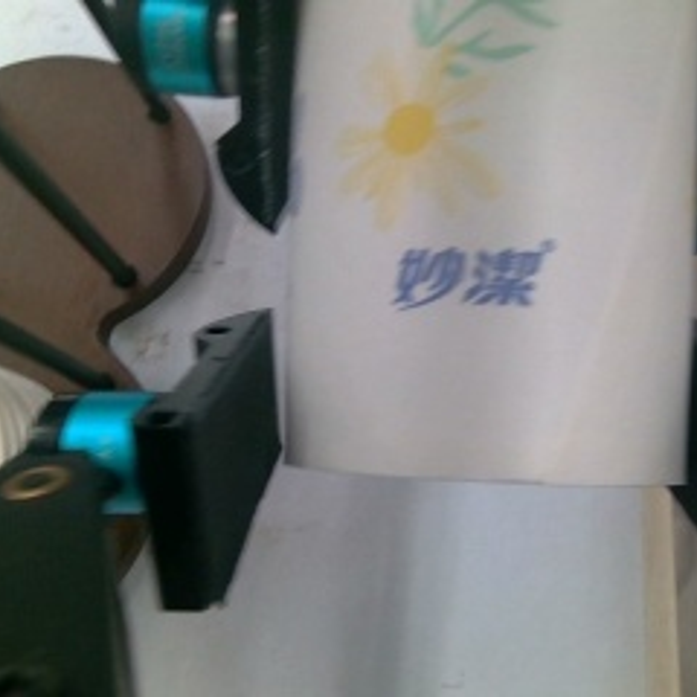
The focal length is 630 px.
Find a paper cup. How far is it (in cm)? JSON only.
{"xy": [495, 201], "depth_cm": 5.8}
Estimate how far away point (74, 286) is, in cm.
21.0
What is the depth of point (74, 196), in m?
0.219
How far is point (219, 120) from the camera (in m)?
0.242
